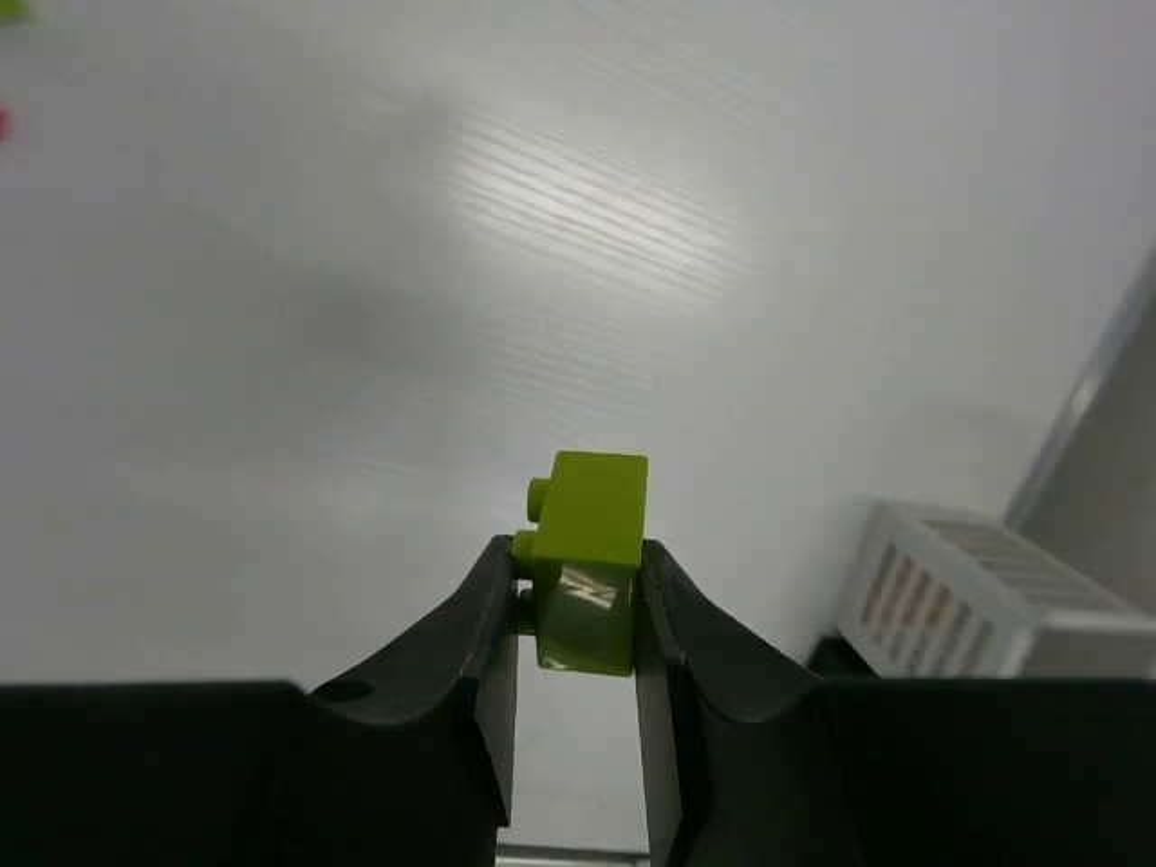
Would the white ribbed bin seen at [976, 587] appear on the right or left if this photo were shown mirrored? left
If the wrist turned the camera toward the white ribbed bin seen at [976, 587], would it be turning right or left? right
